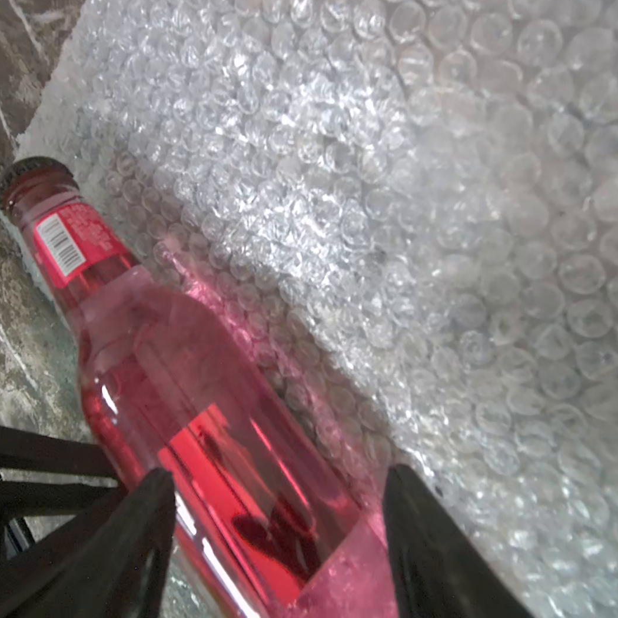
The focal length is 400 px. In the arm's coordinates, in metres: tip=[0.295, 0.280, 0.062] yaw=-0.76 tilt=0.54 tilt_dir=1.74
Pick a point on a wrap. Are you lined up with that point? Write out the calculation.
Wrap: at (511, 218)
Going straight down, the gripper lands at: (343, 395)
Offset right in the picture ≈ 0.047 m
Offset up in the picture ≈ 0.060 m
Picture right, in the arm's axes = (cos(yaw), sin(yaw)) = (cos(-0.76), sin(-0.76)) = (0.725, -0.689)
Picture up, in the arm's axes = (-sin(yaw), cos(yaw)) = (0.689, 0.725)
Move = offset right × picture right + offset up × picture up = 0.047 × (0.725, -0.689) + 0.060 × (0.689, 0.725) = (0.075, 0.011) m
Target = tip + move = (0.295, 0.280) + (0.075, 0.011) = (0.370, 0.291) m
Length of the move = √(0.075² + 0.011²) = 0.076 m
Lined up (within 0.02 m)? 0.076 ≥ 0.02, so no
